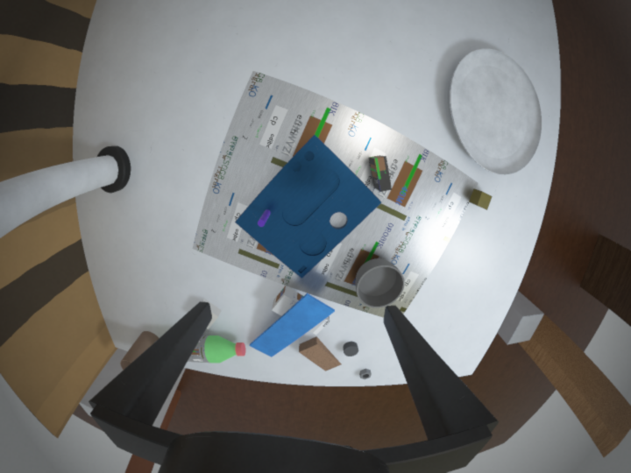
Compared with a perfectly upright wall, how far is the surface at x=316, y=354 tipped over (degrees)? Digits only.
78

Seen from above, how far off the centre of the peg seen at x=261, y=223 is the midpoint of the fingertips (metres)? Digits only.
0.060

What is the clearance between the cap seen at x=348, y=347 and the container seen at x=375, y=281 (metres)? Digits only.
0.122

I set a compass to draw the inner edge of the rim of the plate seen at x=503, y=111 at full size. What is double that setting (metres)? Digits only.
0.241

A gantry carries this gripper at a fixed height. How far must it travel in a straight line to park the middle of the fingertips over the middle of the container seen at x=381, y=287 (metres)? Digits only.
0.194

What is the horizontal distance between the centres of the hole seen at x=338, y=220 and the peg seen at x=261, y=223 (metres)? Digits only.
0.117

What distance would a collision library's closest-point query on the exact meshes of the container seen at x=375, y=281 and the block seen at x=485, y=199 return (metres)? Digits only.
0.186

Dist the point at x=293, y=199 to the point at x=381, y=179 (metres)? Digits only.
0.142

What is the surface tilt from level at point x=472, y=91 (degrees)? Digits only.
0

